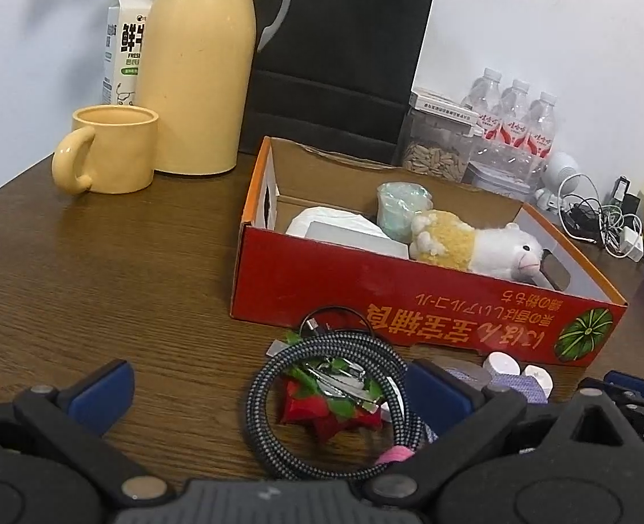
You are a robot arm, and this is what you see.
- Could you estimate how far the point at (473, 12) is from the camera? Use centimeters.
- 62.6 cm
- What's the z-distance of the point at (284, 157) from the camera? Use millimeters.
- 454 mm
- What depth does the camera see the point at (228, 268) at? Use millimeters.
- 339 mm
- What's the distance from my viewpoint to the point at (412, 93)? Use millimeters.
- 578 mm
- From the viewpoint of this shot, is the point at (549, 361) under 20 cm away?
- no
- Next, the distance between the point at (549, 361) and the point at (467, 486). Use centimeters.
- 31.9 cm
